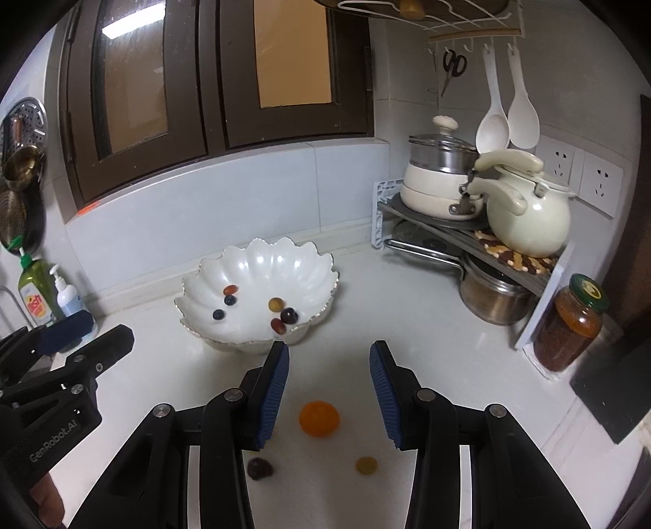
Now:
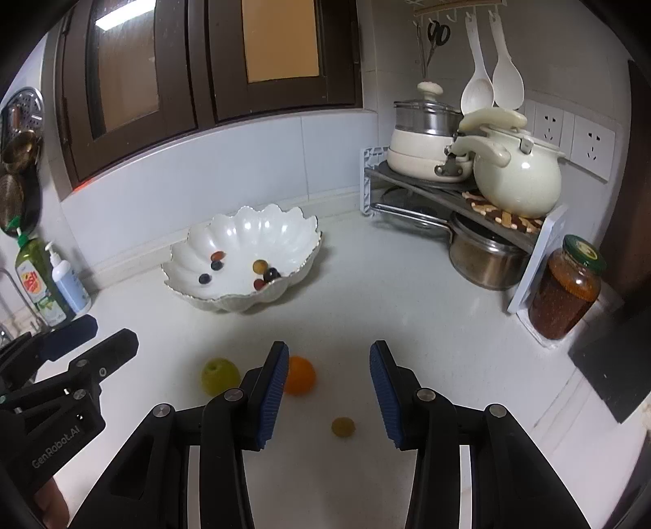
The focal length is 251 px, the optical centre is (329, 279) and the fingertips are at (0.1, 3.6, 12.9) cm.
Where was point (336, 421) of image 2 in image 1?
[360, 460]
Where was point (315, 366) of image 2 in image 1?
[337, 409]
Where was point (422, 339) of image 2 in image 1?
[430, 367]
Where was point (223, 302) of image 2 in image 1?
[245, 347]
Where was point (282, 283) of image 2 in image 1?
[304, 327]
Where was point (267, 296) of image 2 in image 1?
[288, 339]
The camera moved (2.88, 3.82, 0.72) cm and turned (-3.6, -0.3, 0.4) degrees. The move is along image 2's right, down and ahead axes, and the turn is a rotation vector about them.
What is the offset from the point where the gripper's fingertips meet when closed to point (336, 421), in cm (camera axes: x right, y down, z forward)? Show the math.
Same point in image 1: (360, 460)
Lens distortion: too large to triangulate
Depth ≈ 22.0 cm
Right of the camera ≈ 0.7 cm
Down from the camera ≈ 14.0 cm
Offset = (right, down, depth) − fingertips = (0.7, 14.0, 22.0) − (0.1, 3.6, 12.9) = (0.6, 10.4, 9.1) cm
Between the fingers? no
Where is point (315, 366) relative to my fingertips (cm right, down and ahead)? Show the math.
Same point in image 1: (337, 409)
Lens distortion: noticeable, but triangulation still works here
Without the rotation = (337, 409) rotated by (3.6, 0.3, -0.4) degrees = (339, 390)
Disparity in x = 339 − 315 = 24 px
Pixels from centre = 339 − 329 = 10 px
Depth = (focal length × move right − pixels from centre × move ahead) / disparity = (251 × 2.88 − 10 × 0.72) / 24 = (722.88 − 7.2) / 24 = 715.68 / 24 = 29.8 cm
Right of the camera ≈ -1.8 cm
Down from the camera ≈ 10.7 cm
Offset = (right, down, depth) − fingertips = (-1.8, 10.7, 29.8) − (0.1, 3.6, 12.9) = (-1.9, 7.1, 16.9) cm
Between the fingers? no
